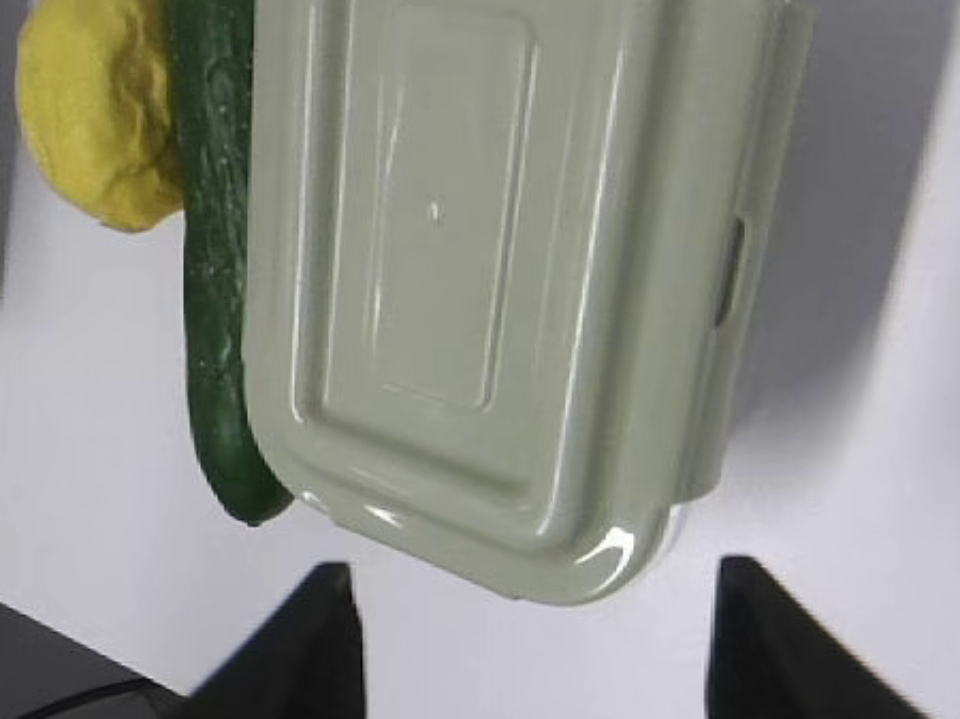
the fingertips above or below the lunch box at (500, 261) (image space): below
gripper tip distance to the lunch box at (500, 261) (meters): 0.080
